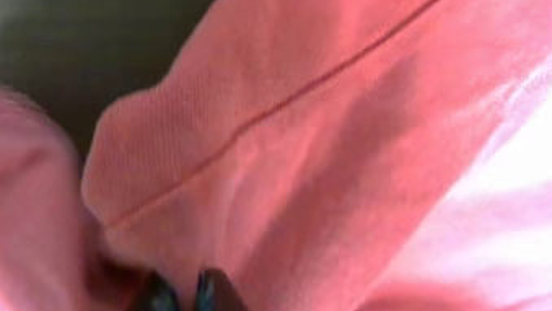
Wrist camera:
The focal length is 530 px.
**In this picture, how far from the camera is pixel column 69, row 61? Round it. Answer in a sentence.**
It's about 15 cm away.

**How far is pixel column 427, row 8 from where the picture was taken? Round it. Tell me briefly.**
Looks like 15 cm.

**What's the range from the camera to pixel column 202, row 12? Round it. Tell me briefly.**
Roughly 15 cm.

**Guess how far pixel column 17, row 75 is from the lens. Round it. Answer in a sentence.**
I'd say 15 cm.

**How far into the scene is pixel column 497, row 109, counting from the camera? Round it. Tell me briefly.**
Estimated at 15 cm.

**Compute the depth of pixel column 502, row 0 in camera coordinates. Round it. Answer in a sentence.**
I'd estimate 15 cm.

**Camera-to-pixel column 74, row 69 range? Round it. Tell me briefly.**
Looks like 15 cm.

